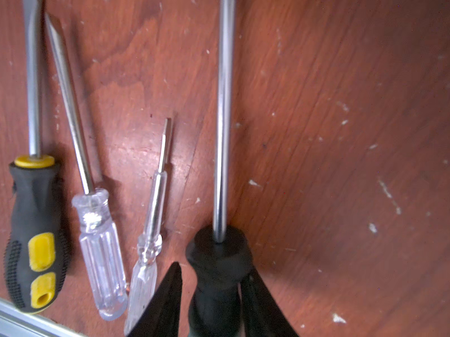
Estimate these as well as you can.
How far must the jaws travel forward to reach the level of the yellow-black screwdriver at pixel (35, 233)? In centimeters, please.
That'd be 0.7 cm.
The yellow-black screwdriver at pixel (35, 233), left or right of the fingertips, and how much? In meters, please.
Roughly 0.090 m to the left for the yellow-black screwdriver at pixel (35, 233).
